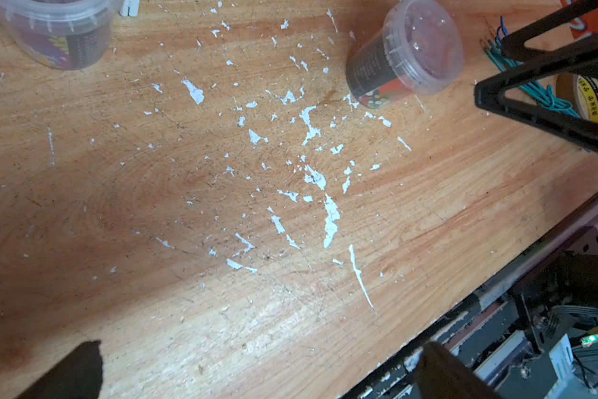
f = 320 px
Question: Would you mind estimating how wide the container at 410,59 is?
Answer: I'd say 61 mm.

